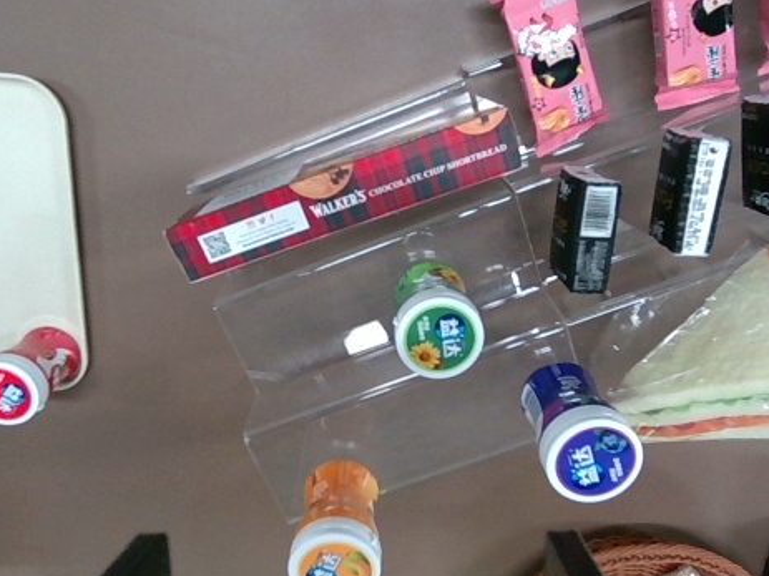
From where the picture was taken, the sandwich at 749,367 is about 348 millimeters away.
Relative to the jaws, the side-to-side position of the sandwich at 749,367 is 198 millimeters right.
